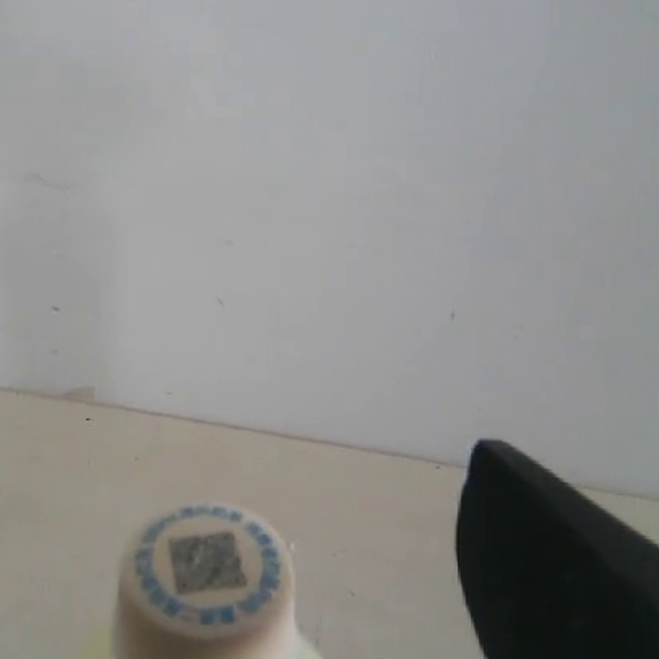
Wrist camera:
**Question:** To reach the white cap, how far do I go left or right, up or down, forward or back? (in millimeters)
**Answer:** The fingertips need to go 1 millimeter to the left, 21 millimeters down and 5 millimeters back.

